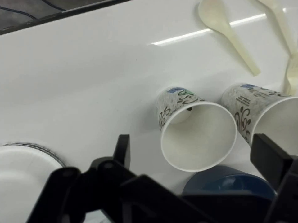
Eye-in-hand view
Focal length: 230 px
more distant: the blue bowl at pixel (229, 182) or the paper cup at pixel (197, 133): The blue bowl
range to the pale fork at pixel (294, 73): 362 mm
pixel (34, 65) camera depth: 306 mm
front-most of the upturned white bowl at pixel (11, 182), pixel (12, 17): The upturned white bowl at pixel (11, 182)
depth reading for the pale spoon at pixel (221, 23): 314 mm
